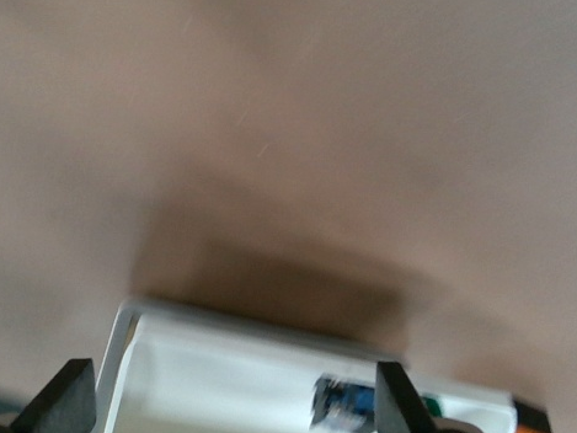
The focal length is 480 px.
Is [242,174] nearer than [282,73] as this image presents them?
No

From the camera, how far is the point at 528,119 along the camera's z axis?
0.813ft

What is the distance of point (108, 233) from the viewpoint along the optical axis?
0.359 m

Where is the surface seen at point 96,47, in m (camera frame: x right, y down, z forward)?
(-0.096, -0.085, 0.232)

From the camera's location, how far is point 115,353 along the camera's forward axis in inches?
15.34

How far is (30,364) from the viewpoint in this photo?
60.4 cm

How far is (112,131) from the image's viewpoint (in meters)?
0.276

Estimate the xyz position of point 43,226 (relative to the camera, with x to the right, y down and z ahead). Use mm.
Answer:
(-190, 8, 359)

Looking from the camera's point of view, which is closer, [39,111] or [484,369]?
[39,111]

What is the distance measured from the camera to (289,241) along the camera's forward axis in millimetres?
349

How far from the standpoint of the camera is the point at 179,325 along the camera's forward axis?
0.425 meters

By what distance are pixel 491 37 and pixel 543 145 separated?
77 mm

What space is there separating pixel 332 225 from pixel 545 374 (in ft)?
1.020

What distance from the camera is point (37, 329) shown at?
1.678ft

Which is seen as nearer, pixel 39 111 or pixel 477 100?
pixel 477 100

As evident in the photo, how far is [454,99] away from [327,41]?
0.235ft

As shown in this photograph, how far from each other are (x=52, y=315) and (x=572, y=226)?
18.47 inches
